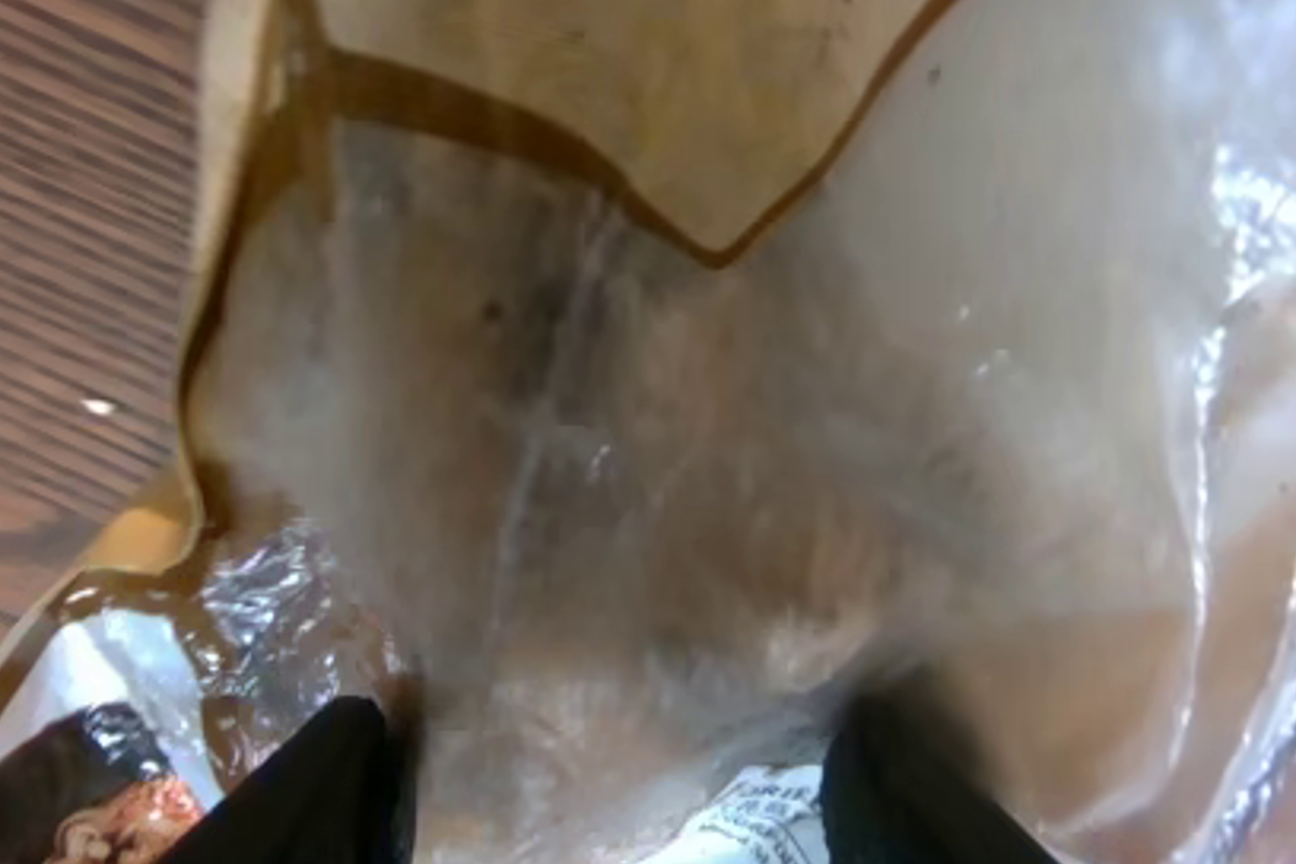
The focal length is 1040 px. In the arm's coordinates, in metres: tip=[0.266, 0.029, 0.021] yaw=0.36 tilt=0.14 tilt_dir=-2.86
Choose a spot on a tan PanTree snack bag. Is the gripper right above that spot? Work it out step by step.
Tan PanTree snack bag: at (897, 223)
Spot straight below the gripper: (578, 749)
Error right in the picture ≈ 0.026 m
Error up in the picture ≈ 0.045 m
Picture right, in the arm's axes = (cos(yaw), sin(yaw)) = (cos(0.36), sin(0.36)) = (0.936, 0.352)
Picture up, in the arm's axes = (-sin(yaw), cos(yaw)) = (-0.352, 0.936)
Move = error right × picture right + error up × picture up = 0.026 × (0.936, 0.352) + 0.045 × (-0.352, 0.936) = (0.008, 0.051) m
Target = tip + move = (0.266, 0.029) + (0.008, 0.051) = (0.274, 0.080) m
Distance to move = √(0.008² + 0.051²) = 0.052 m
Lined up (within 0.02 m)? 0.052 ≥ 0.02, so no
